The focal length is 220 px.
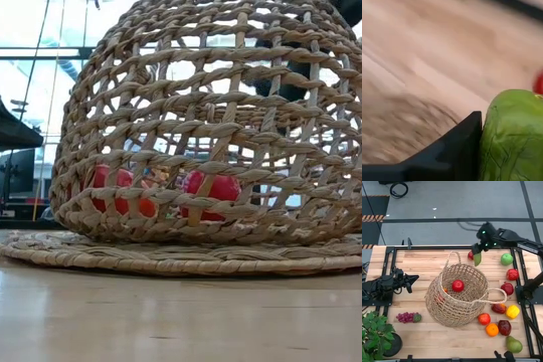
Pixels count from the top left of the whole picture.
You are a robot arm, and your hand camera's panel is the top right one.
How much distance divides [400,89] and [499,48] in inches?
7.55

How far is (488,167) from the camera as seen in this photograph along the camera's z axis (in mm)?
79

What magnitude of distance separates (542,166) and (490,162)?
0.019 metres

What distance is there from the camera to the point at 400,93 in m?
0.403

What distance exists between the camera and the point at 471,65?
1.126 feet

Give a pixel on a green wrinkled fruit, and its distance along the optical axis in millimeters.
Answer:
[520,144], 73 millimeters

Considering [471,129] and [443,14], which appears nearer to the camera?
[471,129]

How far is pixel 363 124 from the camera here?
16.53 inches

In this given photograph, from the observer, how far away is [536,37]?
0.975ft

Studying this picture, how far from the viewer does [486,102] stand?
12.59 inches

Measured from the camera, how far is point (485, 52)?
1.099 ft

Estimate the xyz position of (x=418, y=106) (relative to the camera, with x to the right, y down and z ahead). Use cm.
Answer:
(-5.4, 2.6, 37.0)

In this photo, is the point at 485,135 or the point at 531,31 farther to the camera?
the point at 531,31

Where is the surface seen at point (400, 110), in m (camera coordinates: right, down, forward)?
(-0.084, 0.033, 0.387)

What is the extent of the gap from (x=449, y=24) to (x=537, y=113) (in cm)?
32.9

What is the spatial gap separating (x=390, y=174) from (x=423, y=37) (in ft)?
1.249
